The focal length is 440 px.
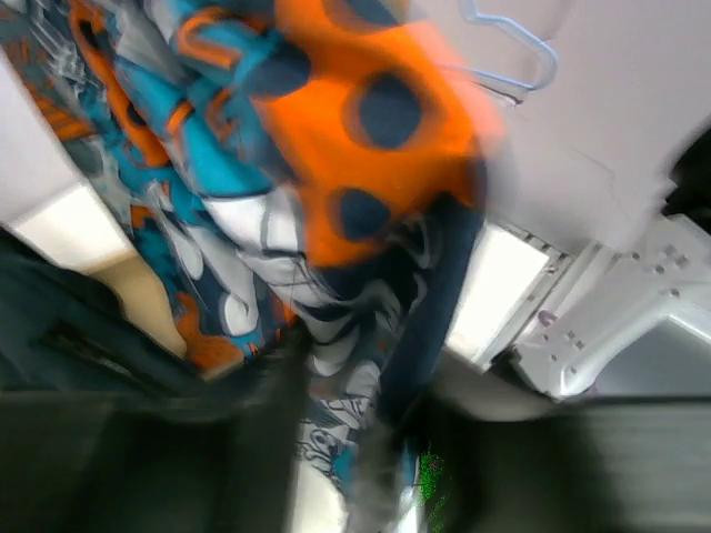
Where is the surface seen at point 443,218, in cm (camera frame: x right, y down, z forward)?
(1.6, -0.9, 7.9)

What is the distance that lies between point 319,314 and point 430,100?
59 mm

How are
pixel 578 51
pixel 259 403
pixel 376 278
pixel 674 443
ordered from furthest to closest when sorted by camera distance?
pixel 578 51 → pixel 376 278 → pixel 259 403 → pixel 674 443

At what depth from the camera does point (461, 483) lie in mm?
63

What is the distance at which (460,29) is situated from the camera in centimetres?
59.5

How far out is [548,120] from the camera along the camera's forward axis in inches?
23.28

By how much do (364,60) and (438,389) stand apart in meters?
0.061

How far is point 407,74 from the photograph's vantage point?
0.073 meters

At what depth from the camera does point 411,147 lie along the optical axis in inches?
3.00

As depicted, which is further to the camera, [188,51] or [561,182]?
[561,182]

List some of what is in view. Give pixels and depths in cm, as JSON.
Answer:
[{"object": "patterned shorts", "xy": [333, 144], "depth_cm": 8.1}]

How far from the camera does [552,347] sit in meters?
0.371

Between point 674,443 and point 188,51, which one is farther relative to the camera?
point 188,51

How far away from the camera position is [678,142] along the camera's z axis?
499mm

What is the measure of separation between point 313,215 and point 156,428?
0.056 m

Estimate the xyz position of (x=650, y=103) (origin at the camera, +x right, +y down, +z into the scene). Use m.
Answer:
(0.339, -0.185, 0.494)

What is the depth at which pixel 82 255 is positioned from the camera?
0.675 meters
